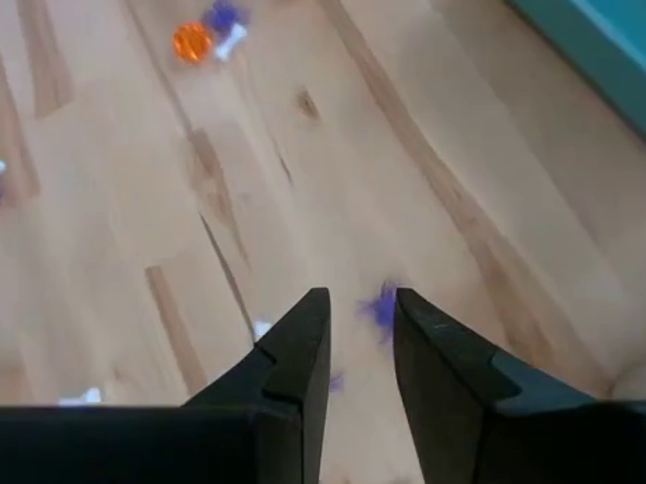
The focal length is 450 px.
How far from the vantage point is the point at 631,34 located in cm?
23.2

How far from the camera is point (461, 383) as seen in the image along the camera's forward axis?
67 mm

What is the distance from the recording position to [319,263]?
24.0cm

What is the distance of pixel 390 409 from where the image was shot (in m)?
0.220

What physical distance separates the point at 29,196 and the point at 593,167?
32.6 centimetres

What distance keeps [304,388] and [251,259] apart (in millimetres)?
190

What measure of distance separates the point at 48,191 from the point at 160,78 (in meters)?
0.100

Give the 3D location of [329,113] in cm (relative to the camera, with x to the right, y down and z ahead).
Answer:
(0.4, -7.3, 25.7)

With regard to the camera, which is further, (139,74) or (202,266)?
(139,74)

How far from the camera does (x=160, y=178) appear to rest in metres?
0.268

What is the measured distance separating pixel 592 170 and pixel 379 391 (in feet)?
0.505

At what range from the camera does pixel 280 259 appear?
0.245m

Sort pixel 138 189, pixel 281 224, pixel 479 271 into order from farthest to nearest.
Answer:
pixel 138 189, pixel 281 224, pixel 479 271

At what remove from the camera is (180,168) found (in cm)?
26.7

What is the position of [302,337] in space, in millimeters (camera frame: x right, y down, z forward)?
(-3, 16, 77)

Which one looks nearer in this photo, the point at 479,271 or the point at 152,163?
the point at 479,271

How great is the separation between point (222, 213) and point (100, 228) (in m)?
0.076

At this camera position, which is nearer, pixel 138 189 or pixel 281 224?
pixel 281 224

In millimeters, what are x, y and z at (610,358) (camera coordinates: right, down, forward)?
(133, 54, 207)

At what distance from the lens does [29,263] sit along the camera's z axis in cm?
27.2

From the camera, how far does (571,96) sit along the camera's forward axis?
0.767 ft

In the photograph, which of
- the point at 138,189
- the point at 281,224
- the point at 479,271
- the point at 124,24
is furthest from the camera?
the point at 124,24

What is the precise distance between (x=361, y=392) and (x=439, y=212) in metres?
0.100
